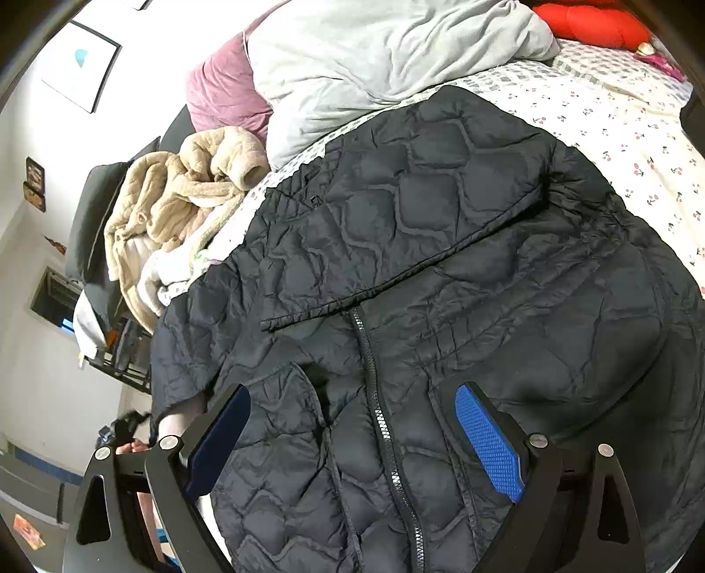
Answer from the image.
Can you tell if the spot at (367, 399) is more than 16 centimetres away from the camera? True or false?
True
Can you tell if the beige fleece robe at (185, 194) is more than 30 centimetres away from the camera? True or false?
True
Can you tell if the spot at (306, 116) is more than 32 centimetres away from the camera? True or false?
True
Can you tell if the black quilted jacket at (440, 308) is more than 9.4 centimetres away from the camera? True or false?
True
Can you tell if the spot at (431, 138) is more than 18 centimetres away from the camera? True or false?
True
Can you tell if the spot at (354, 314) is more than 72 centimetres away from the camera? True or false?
False
